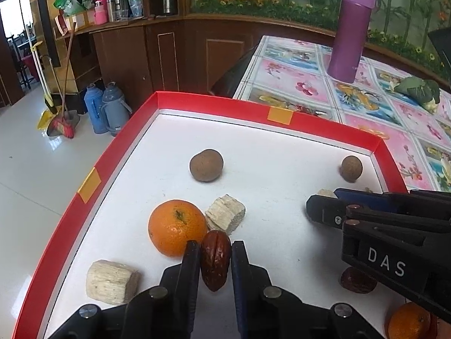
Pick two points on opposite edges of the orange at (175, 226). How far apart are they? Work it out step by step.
Real size: about 3.3 cm
Endpoints: (152, 243), (199, 209)
Size in the image = sqrt((199 - 152)^2 + (243 - 209)^2) = 58 px
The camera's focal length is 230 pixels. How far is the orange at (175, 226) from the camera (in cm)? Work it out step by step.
Distance from the camera = focal length * real size / size in the image = 230 * 3.3 / 58 = 13.1 cm
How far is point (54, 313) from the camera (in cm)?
10.8
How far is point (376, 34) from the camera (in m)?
0.88
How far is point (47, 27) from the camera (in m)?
1.16
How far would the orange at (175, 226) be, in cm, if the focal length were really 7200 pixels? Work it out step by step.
Distance from the camera = focal length * real size / size in the image = 7200 * 3.3 / 58 = 409.7 cm
